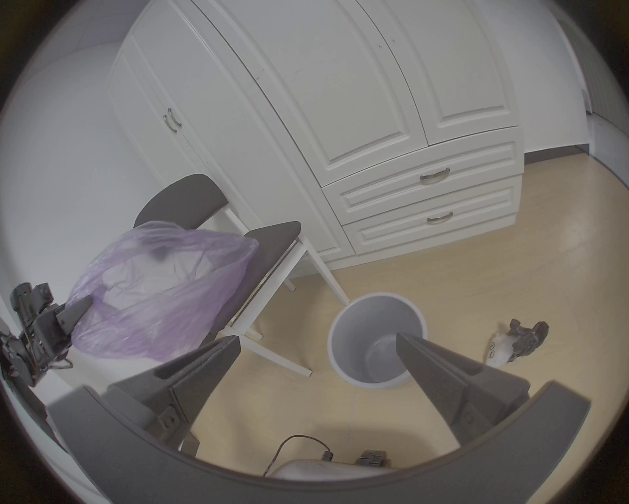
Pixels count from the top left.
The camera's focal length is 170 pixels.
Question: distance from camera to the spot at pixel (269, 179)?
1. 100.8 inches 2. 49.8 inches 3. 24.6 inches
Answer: 3

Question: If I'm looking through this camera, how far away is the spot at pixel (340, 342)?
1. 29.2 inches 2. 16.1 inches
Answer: 2

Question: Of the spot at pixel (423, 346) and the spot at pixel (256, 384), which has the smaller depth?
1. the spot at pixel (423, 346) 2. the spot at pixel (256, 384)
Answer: 1

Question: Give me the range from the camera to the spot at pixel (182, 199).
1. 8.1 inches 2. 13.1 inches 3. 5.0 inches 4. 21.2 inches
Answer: 4

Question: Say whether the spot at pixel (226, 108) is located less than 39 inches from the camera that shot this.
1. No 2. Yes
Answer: 2

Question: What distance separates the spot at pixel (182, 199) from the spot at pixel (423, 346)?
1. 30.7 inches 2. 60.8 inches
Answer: 1

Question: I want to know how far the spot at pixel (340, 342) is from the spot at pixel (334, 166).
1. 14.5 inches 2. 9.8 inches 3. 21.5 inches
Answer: 3

